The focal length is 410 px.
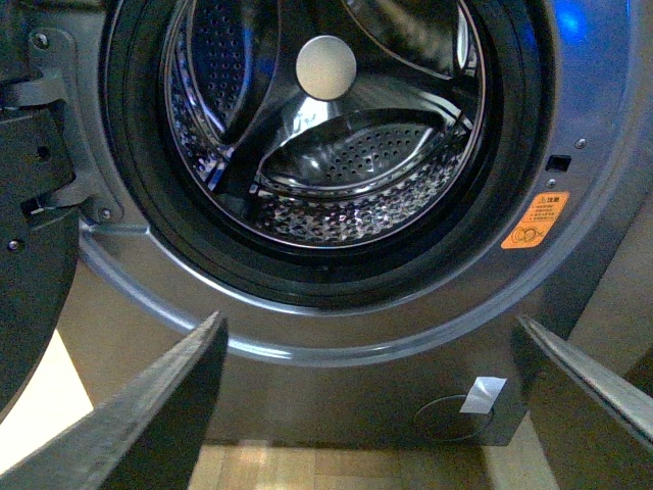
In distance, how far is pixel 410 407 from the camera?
527 mm

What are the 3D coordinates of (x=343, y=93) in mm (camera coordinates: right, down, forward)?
(32, -293, 756)

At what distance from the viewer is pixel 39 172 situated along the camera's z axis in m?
0.303

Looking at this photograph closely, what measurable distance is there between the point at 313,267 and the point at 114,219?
211 mm

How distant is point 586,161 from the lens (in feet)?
1.077

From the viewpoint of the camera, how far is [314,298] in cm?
44.3

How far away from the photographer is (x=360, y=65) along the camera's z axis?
73.1 centimetres

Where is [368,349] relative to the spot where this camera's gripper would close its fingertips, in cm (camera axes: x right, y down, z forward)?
(3.9, 9.5, 36.6)

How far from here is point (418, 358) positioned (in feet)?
1.529

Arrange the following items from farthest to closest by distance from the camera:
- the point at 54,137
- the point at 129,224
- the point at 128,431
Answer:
1. the point at 129,224
2. the point at 54,137
3. the point at 128,431

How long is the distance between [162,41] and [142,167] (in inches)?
4.16

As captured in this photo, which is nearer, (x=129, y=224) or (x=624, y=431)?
(x=624, y=431)

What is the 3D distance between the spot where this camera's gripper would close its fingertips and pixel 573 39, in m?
0.293

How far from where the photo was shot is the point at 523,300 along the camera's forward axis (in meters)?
0.413

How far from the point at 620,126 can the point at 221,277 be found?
37.5cm

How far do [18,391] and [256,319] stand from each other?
0.715ft

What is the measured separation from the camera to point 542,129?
32.0 cm

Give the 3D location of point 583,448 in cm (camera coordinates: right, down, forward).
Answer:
(4.8, 3.7, 7.5)

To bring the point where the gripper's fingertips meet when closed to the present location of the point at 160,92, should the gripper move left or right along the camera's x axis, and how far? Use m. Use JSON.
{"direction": "left", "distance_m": 0.150}

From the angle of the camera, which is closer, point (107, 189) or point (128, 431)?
point (128, 431)

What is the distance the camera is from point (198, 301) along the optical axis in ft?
1.421

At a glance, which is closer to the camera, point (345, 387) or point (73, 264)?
point (73, 264)

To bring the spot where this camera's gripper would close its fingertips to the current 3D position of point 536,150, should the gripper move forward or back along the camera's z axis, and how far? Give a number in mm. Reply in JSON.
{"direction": "forward", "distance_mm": 230}

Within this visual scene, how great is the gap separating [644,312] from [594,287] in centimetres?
9.7

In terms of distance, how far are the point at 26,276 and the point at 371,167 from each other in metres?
0.617

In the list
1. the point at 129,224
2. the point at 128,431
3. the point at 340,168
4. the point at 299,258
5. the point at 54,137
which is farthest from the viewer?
the point at 340,168

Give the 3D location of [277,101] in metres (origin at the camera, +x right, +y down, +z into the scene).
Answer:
(-0.093, -0.282, 0.768)
